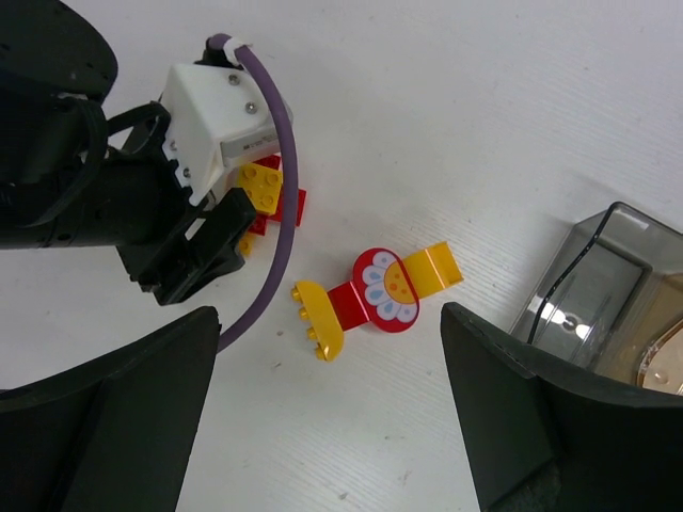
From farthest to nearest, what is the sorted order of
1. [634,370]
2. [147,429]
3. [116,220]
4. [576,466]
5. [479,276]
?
[479,276], [634,370], [116,220], [147,429], [576,466]

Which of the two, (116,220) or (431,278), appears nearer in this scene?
(116,220)

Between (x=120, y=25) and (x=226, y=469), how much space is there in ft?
1.40

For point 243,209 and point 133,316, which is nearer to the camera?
point 243,209

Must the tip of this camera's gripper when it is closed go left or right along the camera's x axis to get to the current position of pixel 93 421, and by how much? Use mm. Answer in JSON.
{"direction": "left", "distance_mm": 40}

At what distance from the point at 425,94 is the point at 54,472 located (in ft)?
1.22

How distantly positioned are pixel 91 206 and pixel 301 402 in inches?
8.89

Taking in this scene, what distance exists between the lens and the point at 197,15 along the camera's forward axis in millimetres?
397

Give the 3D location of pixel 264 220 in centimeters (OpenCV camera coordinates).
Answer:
(-6.7, -3.3, 35.8)

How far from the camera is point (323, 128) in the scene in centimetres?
37.6

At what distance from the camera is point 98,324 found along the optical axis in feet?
1.24

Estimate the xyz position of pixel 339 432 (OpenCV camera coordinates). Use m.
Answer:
(-0.003, 0.145, 0.351)

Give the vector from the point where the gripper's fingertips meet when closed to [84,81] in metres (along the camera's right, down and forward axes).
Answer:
(-0.090, -0.085, 0.005)

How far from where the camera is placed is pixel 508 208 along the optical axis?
0.36 metres

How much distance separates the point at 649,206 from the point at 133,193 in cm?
38.7

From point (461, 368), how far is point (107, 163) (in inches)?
7.99

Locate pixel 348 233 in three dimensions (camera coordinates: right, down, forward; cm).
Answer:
(0.4, -2.2, 36.5)

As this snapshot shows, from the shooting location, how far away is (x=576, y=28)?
1.195 ft

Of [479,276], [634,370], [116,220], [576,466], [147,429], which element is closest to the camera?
[576,466]

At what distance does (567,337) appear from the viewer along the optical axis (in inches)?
13.41

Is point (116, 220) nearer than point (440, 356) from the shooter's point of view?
Yes

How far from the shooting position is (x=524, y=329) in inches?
13.58

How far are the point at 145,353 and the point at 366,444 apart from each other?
0.946ft

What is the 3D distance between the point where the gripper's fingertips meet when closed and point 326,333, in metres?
0.16

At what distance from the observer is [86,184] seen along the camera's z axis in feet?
0.62

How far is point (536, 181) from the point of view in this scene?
35.6 cm

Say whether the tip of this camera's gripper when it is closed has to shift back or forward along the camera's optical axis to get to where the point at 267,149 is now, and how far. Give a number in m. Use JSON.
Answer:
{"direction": "forward", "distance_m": 0.086}
